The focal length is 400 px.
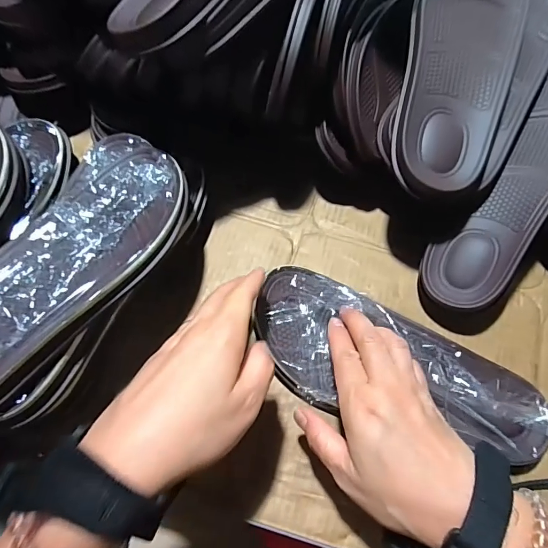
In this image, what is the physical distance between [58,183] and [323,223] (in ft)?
0.82

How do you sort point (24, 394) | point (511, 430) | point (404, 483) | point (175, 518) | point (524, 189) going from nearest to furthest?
point (404, 483), point (24, 394), point (511, 430), point (524, 189), point (175, 518)

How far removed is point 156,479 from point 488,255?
0.30 metres

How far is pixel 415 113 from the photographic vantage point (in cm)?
31.9

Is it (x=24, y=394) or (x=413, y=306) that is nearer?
(x=24, y=394)

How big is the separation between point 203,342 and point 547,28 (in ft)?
1.36

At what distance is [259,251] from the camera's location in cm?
39.0

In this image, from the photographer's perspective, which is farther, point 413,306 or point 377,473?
point 413,306

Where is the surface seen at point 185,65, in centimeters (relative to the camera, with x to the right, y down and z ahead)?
(-6.8, -16.4, 33.8)

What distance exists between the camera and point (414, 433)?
0.23 metres

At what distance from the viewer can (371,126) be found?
0.36 metres

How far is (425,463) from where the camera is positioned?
0.714 feet

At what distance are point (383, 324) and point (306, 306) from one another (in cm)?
6.9

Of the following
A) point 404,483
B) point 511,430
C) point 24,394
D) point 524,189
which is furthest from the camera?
point 524,189

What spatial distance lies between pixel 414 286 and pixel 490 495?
0.640ft

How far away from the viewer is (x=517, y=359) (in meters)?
0.34

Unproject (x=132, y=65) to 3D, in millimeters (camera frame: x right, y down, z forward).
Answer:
(-118, -177, 367)

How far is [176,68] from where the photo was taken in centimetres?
34.7

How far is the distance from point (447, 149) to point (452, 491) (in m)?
0.25

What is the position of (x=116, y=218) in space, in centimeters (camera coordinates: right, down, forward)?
(-12.0, -4.1, 32.4)

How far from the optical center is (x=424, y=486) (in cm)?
20.9

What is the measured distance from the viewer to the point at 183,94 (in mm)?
369

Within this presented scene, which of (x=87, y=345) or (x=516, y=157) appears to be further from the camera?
(x=516, y=157)
